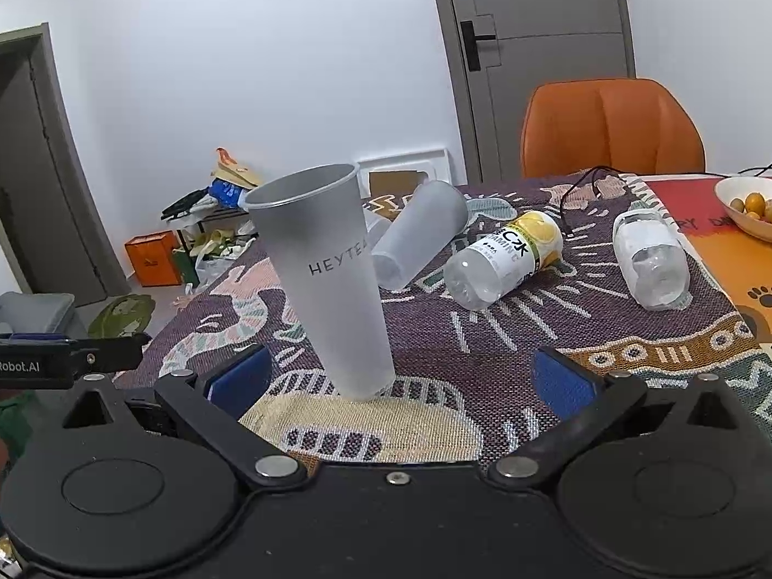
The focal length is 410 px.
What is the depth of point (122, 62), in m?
1.813
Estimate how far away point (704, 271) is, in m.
0.332
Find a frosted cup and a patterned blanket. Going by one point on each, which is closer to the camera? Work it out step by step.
Frosted cup: pixel (308, 218), depth ≈ 23.9 cm
Patterned blanket: pixel (461, 399), depth ≈ 29.9 cm
Compare the depths: 23.9 < 29.9
Closer: frosted cup
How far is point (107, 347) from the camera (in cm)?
16.5
